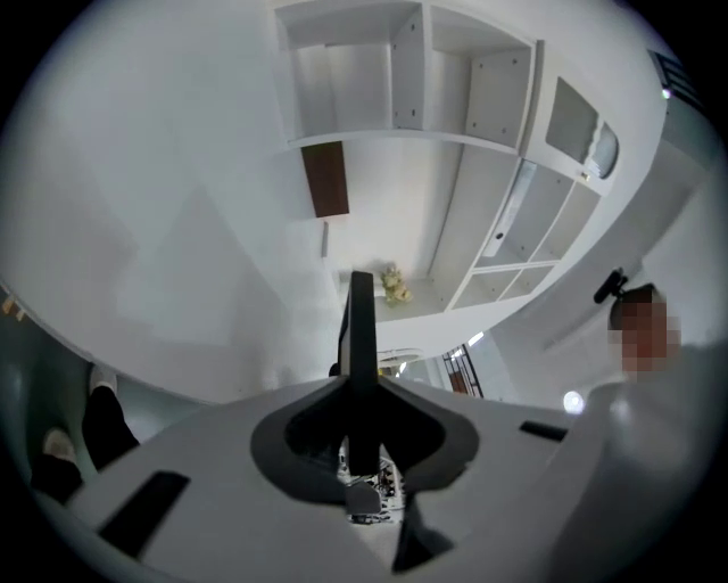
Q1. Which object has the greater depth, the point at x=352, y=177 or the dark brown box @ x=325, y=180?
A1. the point at x=352, y=177

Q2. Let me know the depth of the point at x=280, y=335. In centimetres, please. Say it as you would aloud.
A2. nineteen centimetres

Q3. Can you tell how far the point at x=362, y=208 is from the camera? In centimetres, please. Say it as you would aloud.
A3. sixty-one centimetres

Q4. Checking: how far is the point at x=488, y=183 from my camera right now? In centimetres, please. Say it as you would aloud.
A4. thirty-eight centimetres

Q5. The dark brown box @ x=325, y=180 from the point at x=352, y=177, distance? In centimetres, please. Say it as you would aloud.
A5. seventeen centimetres

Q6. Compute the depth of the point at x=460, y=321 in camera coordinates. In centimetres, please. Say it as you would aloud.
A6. one hundred fifty-one centimetres

